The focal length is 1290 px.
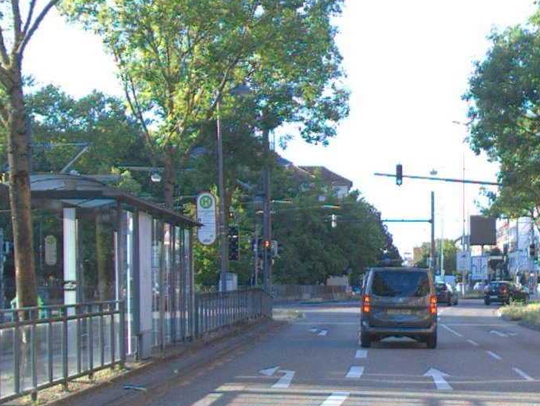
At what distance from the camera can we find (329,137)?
42879 millimetres

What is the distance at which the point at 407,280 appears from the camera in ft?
100

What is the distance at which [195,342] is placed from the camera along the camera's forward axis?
26974 mm

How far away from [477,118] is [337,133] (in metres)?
5.57

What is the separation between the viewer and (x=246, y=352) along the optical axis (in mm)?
30215

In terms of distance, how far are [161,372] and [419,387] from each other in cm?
409

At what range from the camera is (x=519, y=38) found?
40517 mm

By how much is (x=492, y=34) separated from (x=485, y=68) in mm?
1596

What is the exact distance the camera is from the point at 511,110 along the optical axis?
4029 centimetres

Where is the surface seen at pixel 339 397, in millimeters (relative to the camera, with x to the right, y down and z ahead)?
(940, 2559, 17782)

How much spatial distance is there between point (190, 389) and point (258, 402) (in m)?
2.22

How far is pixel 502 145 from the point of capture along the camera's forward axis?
3855cm

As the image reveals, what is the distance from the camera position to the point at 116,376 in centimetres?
1801

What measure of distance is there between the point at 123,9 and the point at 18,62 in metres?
10.7

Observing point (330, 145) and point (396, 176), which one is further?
point (396, 176)

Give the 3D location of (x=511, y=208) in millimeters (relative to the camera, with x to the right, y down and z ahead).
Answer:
(10519, 197, 55726)

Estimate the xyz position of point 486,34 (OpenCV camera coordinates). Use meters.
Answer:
(7.06, -5.29, 42.12)

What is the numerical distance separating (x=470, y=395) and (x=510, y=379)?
3.07 meters

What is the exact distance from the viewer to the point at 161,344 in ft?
77.2
